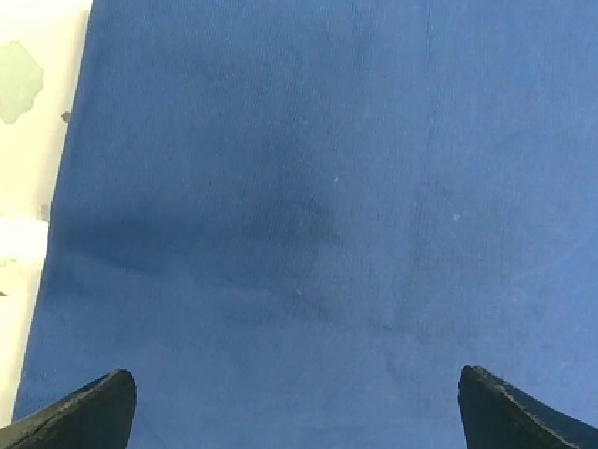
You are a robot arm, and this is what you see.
Forward distance along the gripper's axis, fingertips to the cloth near (365, 167) in mm? Number only.
Answer:
71
State whether the cloth near (365, 167) appears left or right of the gripper.
Answer:
right
